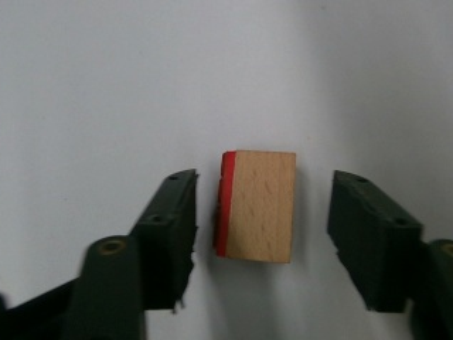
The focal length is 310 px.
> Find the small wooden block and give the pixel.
[259, 207]
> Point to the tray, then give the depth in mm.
Not in this picture
